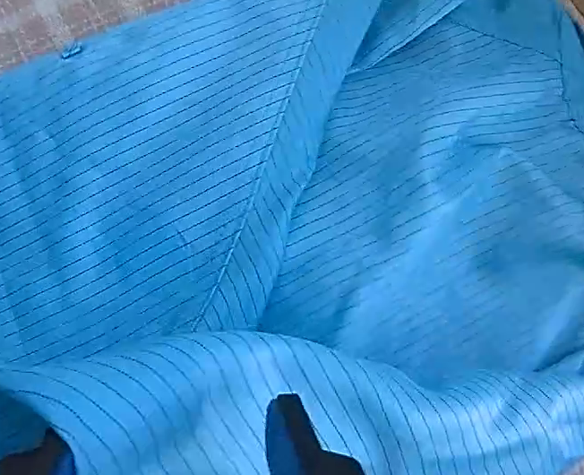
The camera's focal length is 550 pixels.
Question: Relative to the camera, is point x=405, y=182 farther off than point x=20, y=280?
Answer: yes

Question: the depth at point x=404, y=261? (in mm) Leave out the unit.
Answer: 227

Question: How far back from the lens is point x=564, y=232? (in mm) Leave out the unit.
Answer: 251

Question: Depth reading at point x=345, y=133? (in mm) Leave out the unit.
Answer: 245

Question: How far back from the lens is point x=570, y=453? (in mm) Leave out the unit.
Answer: 215

